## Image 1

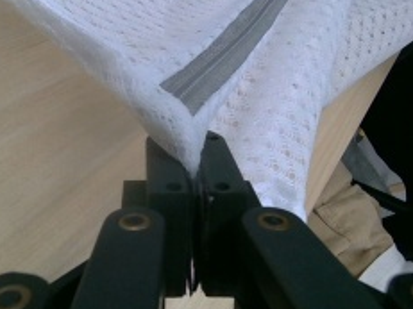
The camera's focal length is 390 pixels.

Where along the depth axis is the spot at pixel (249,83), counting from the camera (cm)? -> 17.7 cm.
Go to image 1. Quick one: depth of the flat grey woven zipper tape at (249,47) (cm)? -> 18.3 cm.
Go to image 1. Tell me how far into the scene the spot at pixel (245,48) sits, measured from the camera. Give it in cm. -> 18.2 cm.
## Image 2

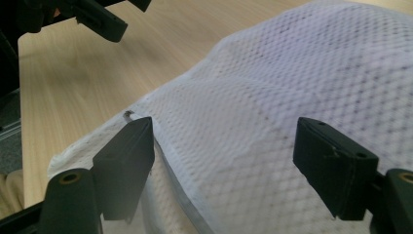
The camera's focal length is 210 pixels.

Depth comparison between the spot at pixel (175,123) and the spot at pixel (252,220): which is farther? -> The spot at pixel (175,123).
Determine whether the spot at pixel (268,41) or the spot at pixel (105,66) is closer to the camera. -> The spot at pixel (268,41).
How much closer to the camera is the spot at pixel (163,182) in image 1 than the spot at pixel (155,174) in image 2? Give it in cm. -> 9.1 cm.
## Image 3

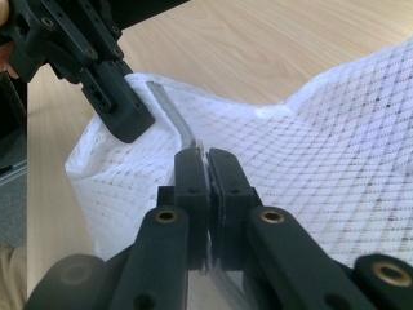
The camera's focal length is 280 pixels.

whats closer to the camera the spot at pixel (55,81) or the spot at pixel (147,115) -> The spot at pixel (147,115).
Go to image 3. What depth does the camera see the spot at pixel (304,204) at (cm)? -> 17.2 cm.
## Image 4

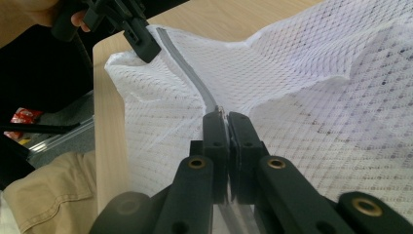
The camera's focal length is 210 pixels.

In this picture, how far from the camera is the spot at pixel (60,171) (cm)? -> 28.6 cm.
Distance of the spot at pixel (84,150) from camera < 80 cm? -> No.
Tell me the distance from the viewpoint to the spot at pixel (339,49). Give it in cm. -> 18.0 cm.
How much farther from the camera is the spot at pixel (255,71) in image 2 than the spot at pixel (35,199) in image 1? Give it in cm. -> 7.2 cm.
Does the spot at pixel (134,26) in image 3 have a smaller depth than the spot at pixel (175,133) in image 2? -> No.
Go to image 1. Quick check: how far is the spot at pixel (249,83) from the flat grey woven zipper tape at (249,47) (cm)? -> 1.9 cm.
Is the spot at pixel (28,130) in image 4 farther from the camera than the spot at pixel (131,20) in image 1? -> Yes.
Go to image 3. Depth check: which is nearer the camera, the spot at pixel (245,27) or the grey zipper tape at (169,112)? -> The grey zipper tape at (169,112).
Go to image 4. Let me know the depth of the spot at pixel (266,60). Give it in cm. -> 24.9 cm.
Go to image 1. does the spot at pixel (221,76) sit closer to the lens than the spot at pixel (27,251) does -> No.
